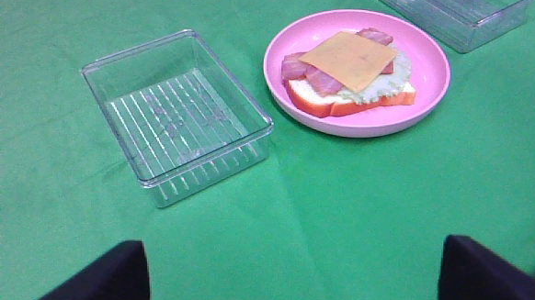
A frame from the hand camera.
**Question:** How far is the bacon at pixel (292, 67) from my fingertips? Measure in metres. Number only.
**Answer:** 0.421

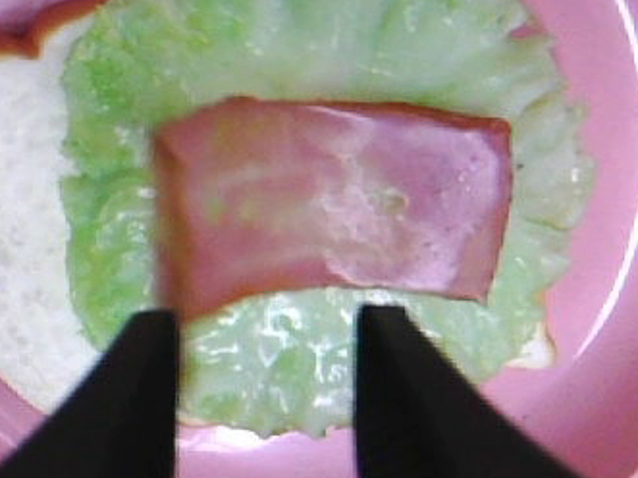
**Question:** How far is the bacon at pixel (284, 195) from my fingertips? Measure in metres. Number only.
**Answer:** 0.076

